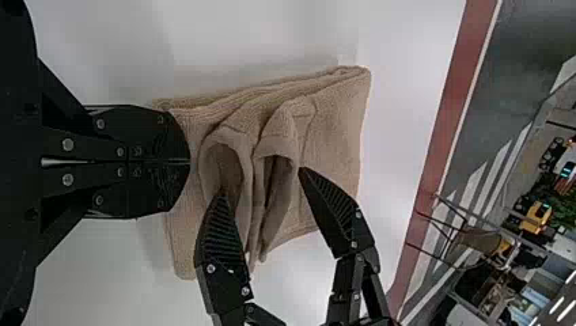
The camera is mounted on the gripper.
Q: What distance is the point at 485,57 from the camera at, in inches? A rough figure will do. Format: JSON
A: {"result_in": 109}
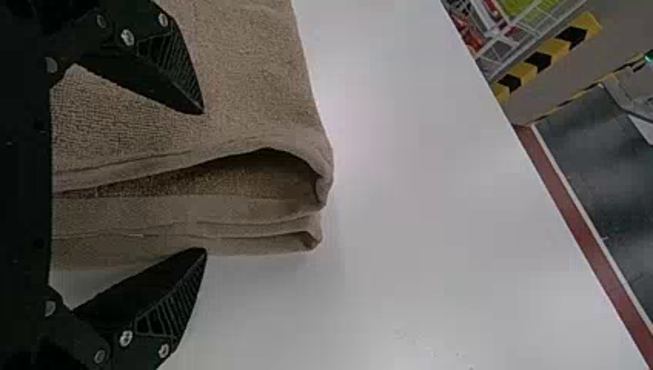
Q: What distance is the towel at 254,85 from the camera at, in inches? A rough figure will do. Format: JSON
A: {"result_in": 10}
